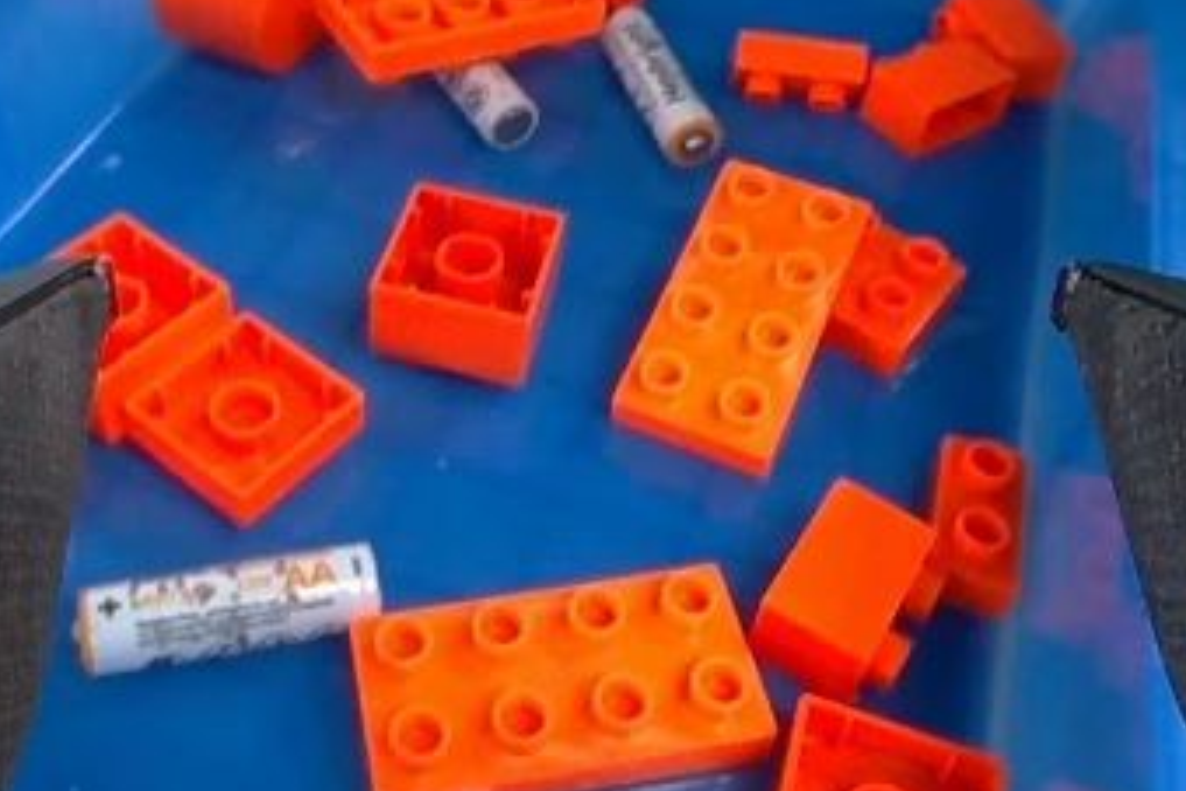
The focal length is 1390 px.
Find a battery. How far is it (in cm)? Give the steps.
Location: (302, 596)
Endpoints: (74, 635), (378, 583)
Size in pixels = √((378 - 74)² + (635 - 583)²) = 308 px
True size ≈ 4.6 cm
Depth = focal length · true size / size in pixels = 1390 · 4.6 / 308 = 20.8 cm
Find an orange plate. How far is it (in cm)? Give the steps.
Location: (596, 684)
Endpoints: (367, 723), (750, 660)
Size in pixels = √((750 - 367)² + (723 - 660)²) = 388 px
True size ≈ 5.6 cm
Depth = focal length · true size / size in pixels = 1390 · 5.6 / 388 = 20.1 cm
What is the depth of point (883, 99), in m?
0.309
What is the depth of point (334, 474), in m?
0.241
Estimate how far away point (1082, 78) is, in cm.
30.2
